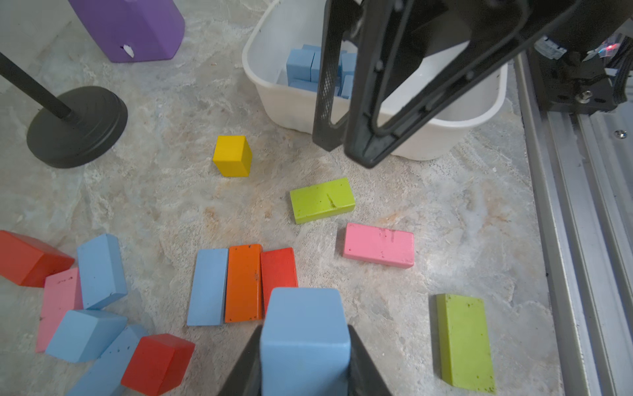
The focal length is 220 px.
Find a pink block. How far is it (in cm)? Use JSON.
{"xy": [376, 245], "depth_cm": 19.2}
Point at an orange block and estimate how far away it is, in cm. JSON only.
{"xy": [245, 307], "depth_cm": 17.9}
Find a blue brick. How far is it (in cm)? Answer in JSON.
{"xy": [304, 341], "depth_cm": 7.1}
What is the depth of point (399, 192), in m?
0.226
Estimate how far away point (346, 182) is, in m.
0.216
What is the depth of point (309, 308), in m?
0.082
